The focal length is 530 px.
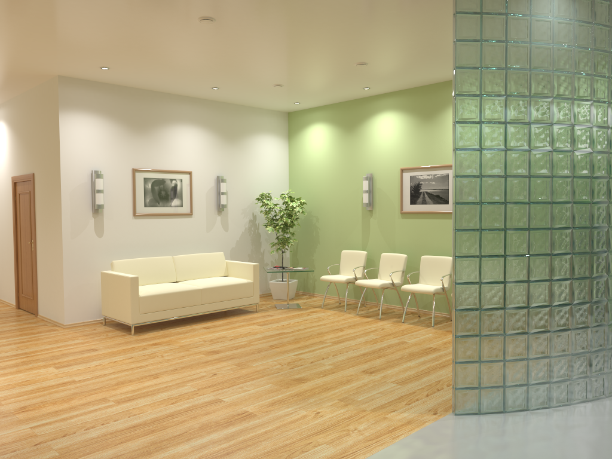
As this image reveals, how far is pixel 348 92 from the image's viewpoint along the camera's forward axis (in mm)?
8151

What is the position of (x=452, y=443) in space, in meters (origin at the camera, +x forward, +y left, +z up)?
(3.54, -0.98, -1.43)

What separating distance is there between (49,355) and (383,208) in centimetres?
505

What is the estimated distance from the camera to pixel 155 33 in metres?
5.33

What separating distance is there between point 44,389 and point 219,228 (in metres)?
4.46

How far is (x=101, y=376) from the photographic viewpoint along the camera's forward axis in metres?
5.01

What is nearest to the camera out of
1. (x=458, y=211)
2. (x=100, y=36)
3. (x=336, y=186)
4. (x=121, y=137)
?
(x=458, y=211)

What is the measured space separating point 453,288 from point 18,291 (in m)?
7.29

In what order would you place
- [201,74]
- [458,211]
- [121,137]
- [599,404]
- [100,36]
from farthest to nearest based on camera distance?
[121,137] > [201,74] > [100,36] > [599,404] > [458,211]

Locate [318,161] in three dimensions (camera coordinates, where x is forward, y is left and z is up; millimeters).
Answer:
(9318, -215, 1203)

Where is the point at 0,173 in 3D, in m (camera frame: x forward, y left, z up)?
(8.96, 5.17, 0.95)

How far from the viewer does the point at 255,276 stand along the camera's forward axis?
802 cm

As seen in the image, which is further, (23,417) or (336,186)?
(336,186)

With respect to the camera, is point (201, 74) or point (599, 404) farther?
point (201, 74)

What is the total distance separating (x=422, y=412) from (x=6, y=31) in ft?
17.3

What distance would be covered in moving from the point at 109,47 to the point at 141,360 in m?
3.40

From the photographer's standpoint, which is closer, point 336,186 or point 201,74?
point 201,74

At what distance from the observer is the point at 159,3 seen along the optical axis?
4577mm

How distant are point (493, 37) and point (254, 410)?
3355 millimetres

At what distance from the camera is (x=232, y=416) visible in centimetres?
402

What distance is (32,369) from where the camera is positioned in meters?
5.25

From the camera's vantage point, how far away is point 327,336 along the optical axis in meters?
6.49

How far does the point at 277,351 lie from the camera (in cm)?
586
